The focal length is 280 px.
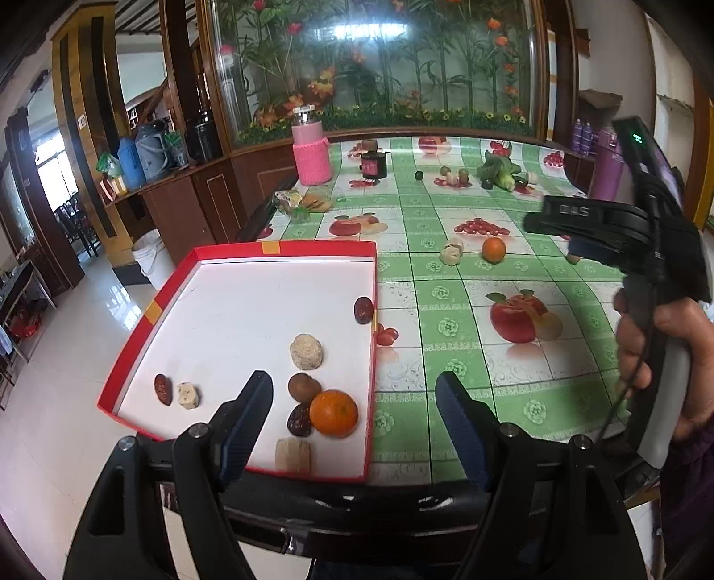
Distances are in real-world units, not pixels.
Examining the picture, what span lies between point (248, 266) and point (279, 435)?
23.4cm

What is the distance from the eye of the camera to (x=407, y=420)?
19.7 centimetres

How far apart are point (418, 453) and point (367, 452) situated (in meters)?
0.04

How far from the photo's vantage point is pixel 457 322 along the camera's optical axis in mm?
261

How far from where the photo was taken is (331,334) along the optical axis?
0.26 m

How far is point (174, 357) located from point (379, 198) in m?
0.43

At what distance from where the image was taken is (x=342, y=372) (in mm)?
229

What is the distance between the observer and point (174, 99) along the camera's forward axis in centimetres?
96.0

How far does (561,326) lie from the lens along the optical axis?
240 millimetres

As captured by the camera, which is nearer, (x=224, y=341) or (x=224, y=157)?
(x=224, y=341)

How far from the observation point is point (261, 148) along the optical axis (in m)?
1.24

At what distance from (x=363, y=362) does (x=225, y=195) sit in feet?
4.97

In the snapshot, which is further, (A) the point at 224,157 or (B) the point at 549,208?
(A) the point at 224,157

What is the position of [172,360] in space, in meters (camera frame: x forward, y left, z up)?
(0.239, 0.191, -0.062)

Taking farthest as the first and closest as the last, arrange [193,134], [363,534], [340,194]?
1. [193,134]
2. [340,194]
3. [363,534]

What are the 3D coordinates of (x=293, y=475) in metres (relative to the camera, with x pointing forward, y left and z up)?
(0.148, 0.039, -0.112)

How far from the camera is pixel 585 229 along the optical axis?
119 mm

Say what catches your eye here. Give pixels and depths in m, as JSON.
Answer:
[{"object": "red tray", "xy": [147, 312], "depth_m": 0.256}]
